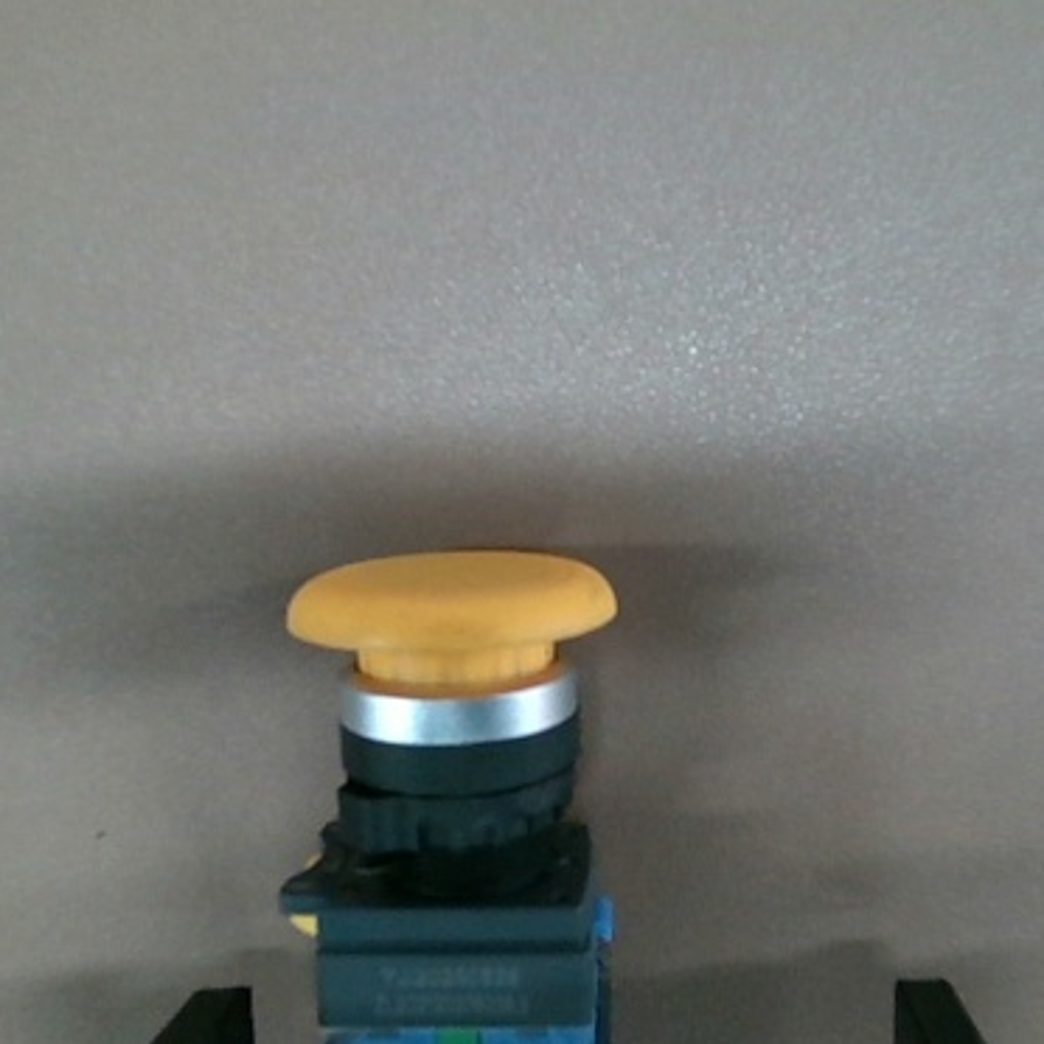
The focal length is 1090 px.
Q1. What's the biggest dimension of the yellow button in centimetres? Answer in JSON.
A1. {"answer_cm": 3.9}

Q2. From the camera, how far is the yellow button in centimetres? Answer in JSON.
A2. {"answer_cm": 13.0}

